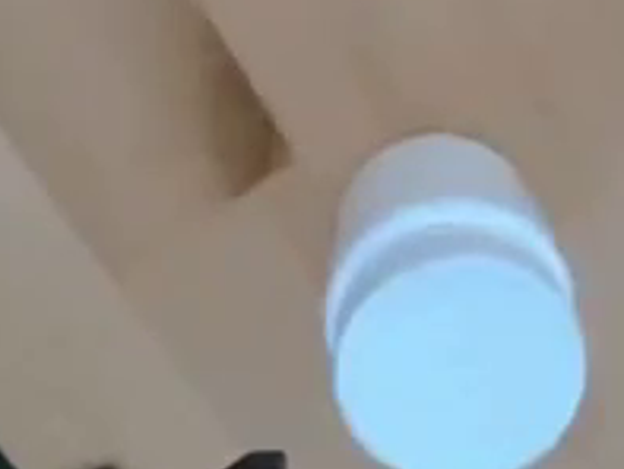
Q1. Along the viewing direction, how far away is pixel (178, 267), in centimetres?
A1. Looks like 21.3 centimetres.

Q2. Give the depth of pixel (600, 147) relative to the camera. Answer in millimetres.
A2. It's 199 millimetres away.

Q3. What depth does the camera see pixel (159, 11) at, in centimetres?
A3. About 19.7 centimetres.

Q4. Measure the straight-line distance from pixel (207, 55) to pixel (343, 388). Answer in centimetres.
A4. It's about 8.4 centimetres.

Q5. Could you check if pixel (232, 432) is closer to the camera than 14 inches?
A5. Yes.

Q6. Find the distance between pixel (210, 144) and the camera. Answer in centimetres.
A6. Its depth is about 20.4 centimetres.

